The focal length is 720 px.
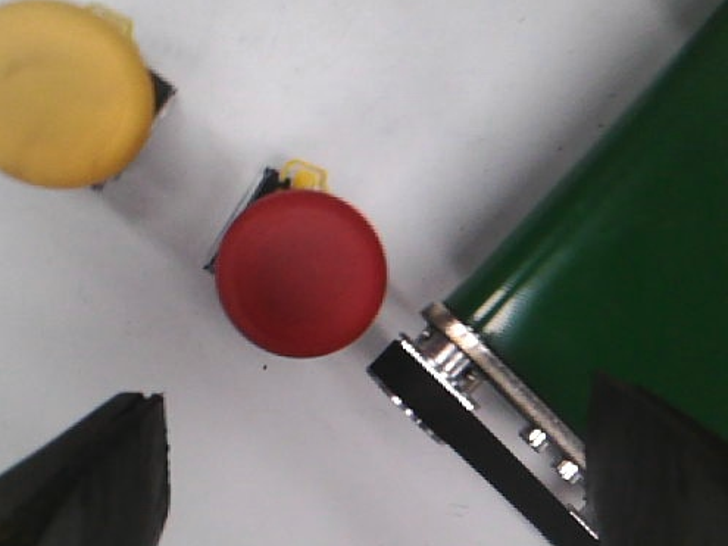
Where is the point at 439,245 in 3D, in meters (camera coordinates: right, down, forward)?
(0.025, -0.009, 0.242)

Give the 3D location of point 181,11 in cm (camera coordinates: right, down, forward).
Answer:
(-5.4, -7.8, 21.7)

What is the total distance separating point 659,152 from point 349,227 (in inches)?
3.21

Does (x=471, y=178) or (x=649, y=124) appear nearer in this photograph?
(x=649, y=124)

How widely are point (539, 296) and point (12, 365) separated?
6.20 inches

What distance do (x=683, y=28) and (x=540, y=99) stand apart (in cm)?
5.6

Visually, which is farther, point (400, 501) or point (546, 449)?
point (400, 501)

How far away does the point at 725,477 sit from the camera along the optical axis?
0.083 meters

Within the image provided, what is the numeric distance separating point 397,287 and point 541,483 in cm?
7.9

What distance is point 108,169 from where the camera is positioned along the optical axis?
0.150m

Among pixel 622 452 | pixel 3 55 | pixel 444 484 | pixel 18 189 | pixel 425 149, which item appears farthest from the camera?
pixel 444 484

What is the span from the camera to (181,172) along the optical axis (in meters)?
0.224

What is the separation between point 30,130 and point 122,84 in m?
0.020

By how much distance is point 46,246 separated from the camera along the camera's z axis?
21.9 cm

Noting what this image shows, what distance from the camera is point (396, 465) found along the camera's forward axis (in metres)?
0.253

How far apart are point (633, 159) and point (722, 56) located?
0.035 m

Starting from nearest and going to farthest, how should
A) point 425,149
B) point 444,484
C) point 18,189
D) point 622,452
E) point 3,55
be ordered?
point 622,452 < point 3,55 < point 18,189 < point 425,149 < point 444,484

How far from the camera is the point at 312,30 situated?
0.739ft

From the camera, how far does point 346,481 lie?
250 mm

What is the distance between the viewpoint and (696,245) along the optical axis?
0.605 ft

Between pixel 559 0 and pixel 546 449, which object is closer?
pixel 546 449

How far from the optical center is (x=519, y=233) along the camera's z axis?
0.602 ft

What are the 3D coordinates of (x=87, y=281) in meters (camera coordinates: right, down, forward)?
(-0.084, 0.003, 0.223)
